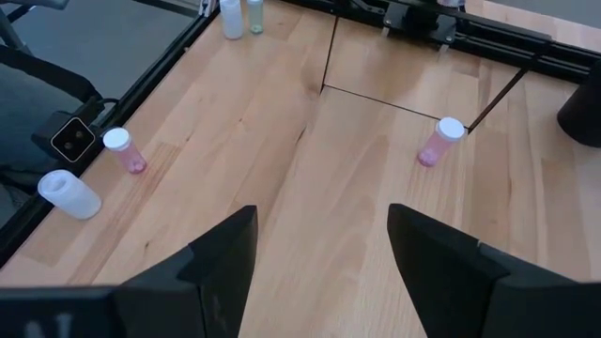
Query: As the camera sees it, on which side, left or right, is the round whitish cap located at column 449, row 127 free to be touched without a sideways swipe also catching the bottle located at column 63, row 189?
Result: right
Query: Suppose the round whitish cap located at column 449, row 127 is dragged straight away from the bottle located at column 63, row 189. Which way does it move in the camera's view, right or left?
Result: right
